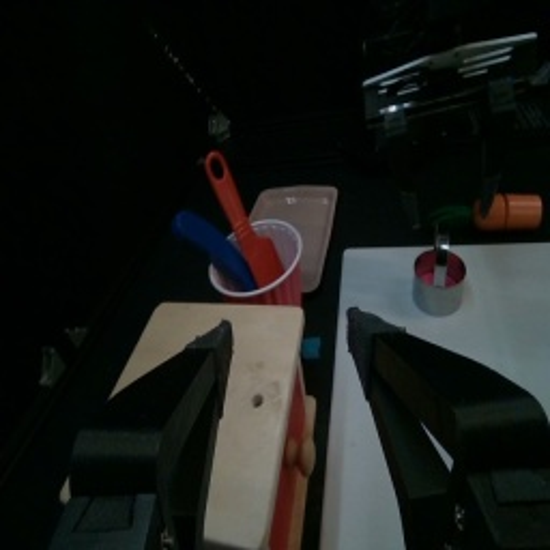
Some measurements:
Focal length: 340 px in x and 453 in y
Query: Is the wooden box near [233, 398] less than 0.2 m out from the lens? Write 1 for yes and 0 for no.
Result: 0
Query: Note to self: check how much farther point [295, 205] is from the camera than point [327, 359]. Use meters.
Result: About 0.198 m
Query: distance camera point [293, 379]
Use meters.
Result: About 0.245 m
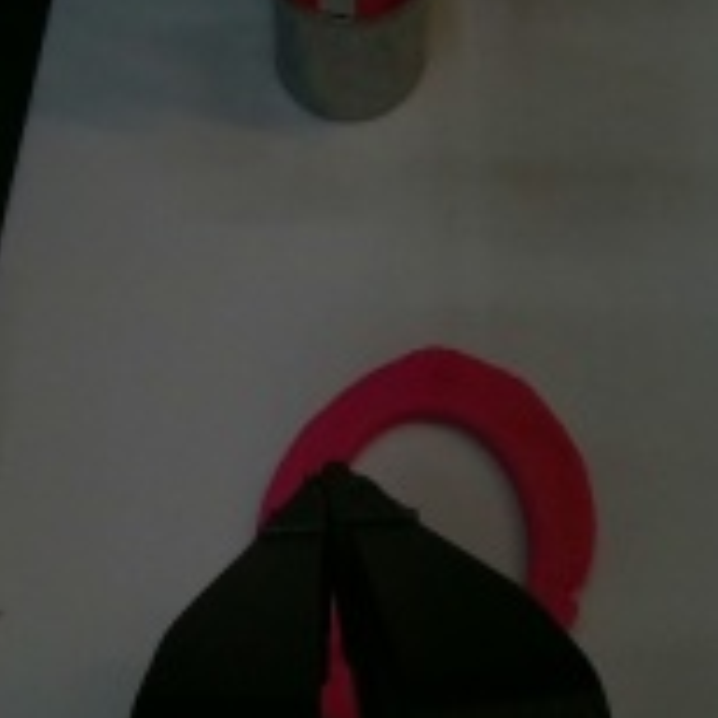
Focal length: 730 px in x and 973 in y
Query: Is the white board near [631, 165] less than 0.42 m out from the lens? Write 1 for yes and 0 for no.
Result: 1
Query: distance camera point [118, 543]
Use meters.
Result: About 0.188 m
